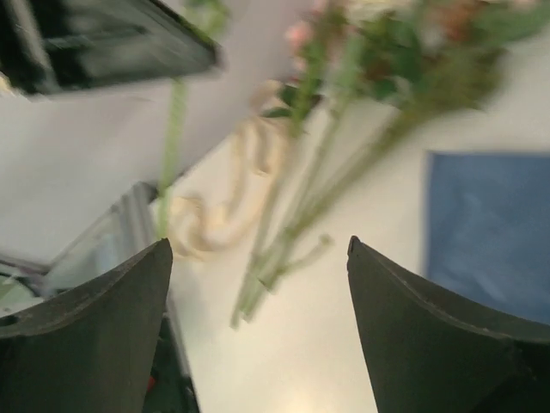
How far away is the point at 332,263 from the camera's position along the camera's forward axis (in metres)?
0.41

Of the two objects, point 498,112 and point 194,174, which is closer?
point 498,112

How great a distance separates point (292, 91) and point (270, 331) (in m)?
0.33

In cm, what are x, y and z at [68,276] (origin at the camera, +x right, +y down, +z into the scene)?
(-38.3, 13.0, 66.9)

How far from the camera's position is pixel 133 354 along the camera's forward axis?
10.4 cm

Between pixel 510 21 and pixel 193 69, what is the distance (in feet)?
1.18

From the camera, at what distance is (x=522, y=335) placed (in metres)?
0.07

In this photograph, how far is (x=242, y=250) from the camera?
483 millimetres

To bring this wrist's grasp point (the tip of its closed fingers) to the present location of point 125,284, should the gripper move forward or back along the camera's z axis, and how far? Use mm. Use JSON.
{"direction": "back", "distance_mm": 52}

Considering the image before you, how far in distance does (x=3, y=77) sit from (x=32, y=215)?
1.846ft

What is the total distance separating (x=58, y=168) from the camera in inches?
23.29

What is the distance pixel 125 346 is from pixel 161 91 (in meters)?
0.54

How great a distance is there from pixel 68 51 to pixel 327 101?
379mm

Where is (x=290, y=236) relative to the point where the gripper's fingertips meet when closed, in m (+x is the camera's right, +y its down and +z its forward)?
(0.024, 0.019, 0.302)

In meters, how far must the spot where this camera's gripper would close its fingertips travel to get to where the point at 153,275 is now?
0.04

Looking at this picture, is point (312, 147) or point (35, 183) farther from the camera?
point (35, 183)

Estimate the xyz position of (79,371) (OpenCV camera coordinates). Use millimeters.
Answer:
(-40, 33, 73)

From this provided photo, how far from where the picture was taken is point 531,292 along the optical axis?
0.30 meters

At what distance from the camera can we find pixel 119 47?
18.1 cm

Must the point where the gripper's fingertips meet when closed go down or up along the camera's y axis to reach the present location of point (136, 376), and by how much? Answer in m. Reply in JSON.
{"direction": "down", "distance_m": 0.033}

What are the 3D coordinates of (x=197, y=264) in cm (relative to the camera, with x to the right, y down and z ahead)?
(-10.9, 8.1, 51.6)

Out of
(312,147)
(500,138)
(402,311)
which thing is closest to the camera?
(402,311)

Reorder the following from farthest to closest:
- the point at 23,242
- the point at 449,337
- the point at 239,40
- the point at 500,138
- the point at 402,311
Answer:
the point at 23,242 → the point at 239,40 → the point at 500,138 → the point at 402,311 → the point at 449,337

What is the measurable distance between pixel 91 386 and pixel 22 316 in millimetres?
21

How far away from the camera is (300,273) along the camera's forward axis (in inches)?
16.70

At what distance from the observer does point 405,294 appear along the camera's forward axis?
0.09m

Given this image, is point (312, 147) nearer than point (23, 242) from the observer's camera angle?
Yes
